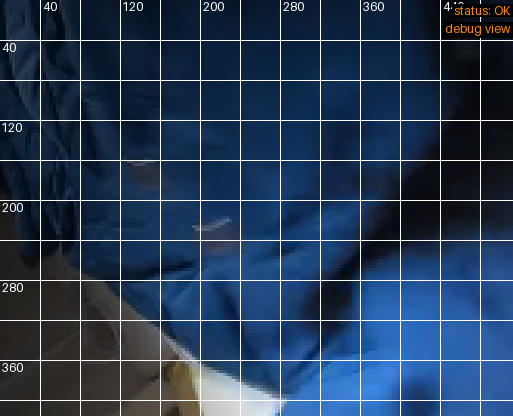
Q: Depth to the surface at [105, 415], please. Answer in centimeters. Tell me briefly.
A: The depth is 94.2 centimetres.
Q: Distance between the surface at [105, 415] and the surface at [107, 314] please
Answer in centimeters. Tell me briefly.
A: About 23.0 centimetres.
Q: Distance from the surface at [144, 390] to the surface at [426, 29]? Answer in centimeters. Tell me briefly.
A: Just about 100.7 centimetres.
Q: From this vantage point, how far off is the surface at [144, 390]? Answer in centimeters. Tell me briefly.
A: Somewhere near 97.2 centimetres.
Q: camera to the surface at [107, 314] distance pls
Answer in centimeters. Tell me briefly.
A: Depth: 94.0 centimetres.
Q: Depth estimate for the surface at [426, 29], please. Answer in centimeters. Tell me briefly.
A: Looks like 9.4 centimetres.
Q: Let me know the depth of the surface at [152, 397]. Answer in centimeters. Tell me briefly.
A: I'd say 97.2 centimetres.
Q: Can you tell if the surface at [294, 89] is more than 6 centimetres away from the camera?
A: yep
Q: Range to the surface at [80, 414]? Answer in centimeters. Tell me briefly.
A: Looks like 93.3 centimetres.
